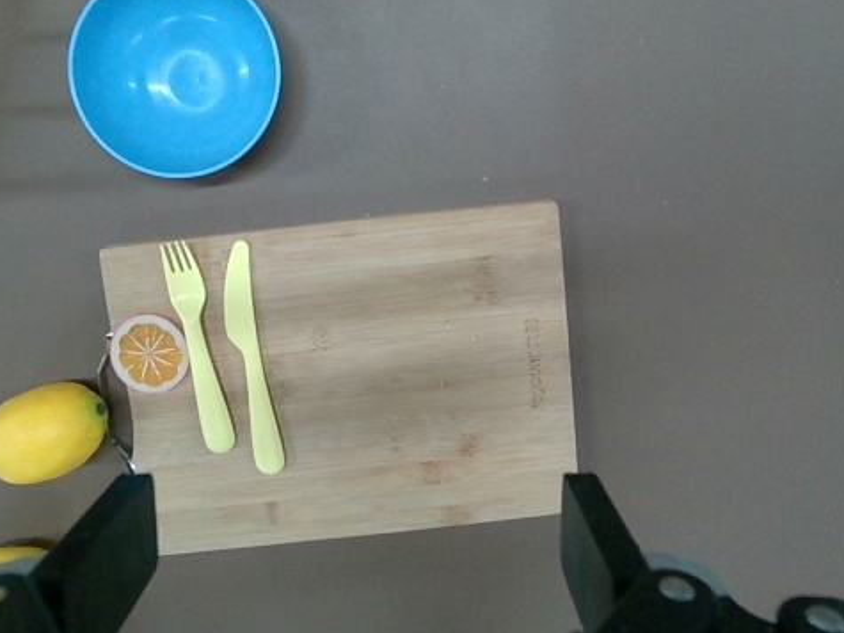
Point to a yellow fork.
199,352
Locate the board and estimate the distance from the camera (centimetres).
400,365, 50.2 cm
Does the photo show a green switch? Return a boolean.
False
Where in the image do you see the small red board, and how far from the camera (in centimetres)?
No small red board in this image.
